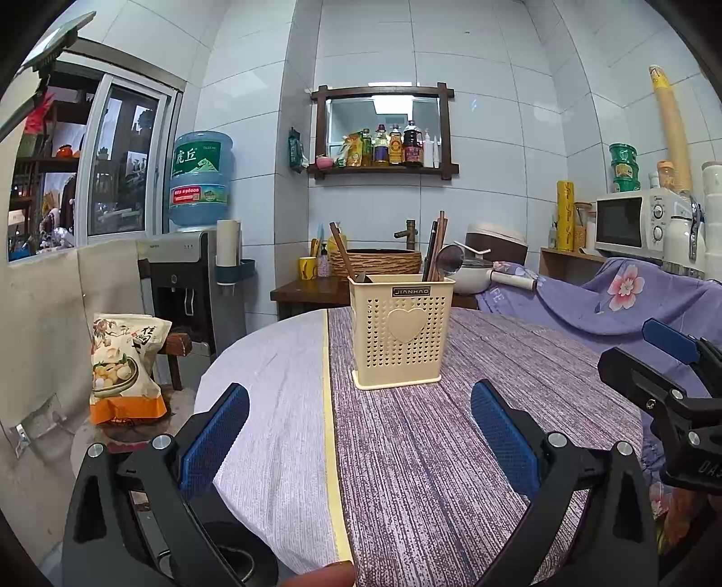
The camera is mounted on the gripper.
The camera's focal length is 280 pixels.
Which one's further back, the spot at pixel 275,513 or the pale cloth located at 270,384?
The pale cloth located at 270,384
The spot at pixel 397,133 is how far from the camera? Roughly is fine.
1188mm
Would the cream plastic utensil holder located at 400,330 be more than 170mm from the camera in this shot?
Yes
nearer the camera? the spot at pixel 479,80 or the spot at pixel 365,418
The spot at pixel 365,418
